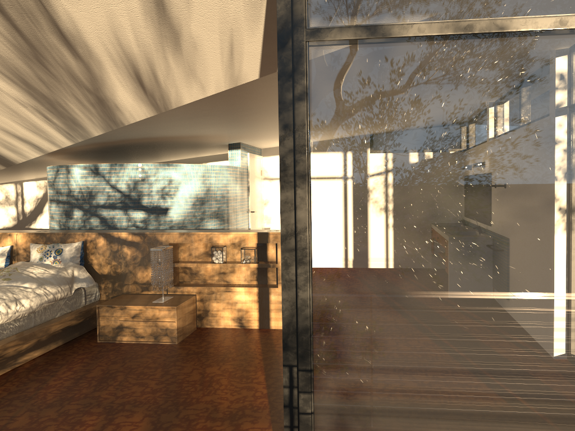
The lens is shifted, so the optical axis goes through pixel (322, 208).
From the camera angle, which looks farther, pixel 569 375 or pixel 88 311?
pixel 88 311

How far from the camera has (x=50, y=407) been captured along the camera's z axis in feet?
10.6

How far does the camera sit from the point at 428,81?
6.16ft

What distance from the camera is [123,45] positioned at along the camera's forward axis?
3.14m

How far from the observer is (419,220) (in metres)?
1.91

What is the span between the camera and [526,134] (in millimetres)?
1844

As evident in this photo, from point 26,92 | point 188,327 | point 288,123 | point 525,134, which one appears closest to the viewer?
point 525,134

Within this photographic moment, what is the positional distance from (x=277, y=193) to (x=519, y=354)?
23.2 ft

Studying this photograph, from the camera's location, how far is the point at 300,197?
6.40ft

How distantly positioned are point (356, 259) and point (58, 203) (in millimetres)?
5522

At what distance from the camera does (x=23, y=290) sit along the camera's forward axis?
4.18 meters

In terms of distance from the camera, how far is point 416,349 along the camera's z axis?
1.93m

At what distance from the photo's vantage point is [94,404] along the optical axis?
3271mm

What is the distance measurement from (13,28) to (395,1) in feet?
7.75

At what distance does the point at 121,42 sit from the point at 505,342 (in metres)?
2.78

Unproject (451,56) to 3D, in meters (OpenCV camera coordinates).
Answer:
(0.49, -0.57, 1.87)

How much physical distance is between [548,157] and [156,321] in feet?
12.5

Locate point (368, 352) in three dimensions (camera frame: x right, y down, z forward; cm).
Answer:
(18, 57, 195)

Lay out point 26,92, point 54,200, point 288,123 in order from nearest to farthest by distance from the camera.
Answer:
point 288,123 → point 26,92 → point 54,200

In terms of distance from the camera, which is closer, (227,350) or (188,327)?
(227,350)

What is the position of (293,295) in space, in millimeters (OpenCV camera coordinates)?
(-116, 358, 2031)

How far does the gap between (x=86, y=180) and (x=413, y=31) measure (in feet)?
17.1

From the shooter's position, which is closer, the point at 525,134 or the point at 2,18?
the point at 525,134
